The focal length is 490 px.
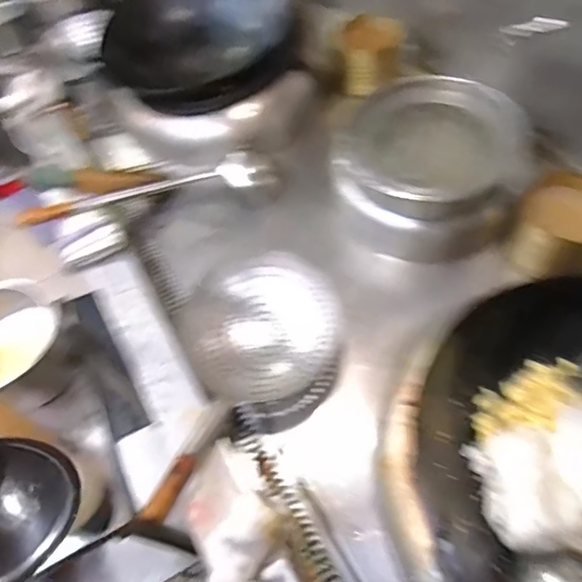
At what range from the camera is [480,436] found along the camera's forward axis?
0.605 m

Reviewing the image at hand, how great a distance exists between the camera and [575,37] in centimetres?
99.7

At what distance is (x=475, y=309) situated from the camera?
24.58 inches

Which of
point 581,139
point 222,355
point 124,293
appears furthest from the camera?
point 581,139

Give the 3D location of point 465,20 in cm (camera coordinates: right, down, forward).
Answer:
(40.7, -63.2, 114.9)

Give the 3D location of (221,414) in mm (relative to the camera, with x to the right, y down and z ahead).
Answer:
(-100, 178, 708)

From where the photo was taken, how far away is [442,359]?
61.5 cm

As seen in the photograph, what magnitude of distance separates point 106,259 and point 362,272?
19.94 inches

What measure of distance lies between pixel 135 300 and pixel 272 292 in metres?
0.256

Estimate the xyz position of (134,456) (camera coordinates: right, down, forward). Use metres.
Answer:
(-0.228, 0.242, 0.718)

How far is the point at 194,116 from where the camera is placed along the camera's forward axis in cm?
111.7

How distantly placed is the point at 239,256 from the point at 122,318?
1.004 ft

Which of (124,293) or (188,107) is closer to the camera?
(124,293)

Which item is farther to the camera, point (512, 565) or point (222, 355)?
point (222, 355)

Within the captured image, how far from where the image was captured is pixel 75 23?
132.4 centimetres

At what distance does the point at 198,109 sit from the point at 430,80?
50.8 cm

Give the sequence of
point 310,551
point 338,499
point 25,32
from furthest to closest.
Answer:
point 25,32 > point 338,499 > point 310,551

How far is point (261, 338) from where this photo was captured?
829 millimetres

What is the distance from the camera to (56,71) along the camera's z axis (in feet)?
3.924

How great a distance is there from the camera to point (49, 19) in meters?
1.353

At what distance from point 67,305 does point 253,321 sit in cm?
31.6

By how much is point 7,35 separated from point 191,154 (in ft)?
2.287

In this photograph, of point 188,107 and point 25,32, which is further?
point 25,32
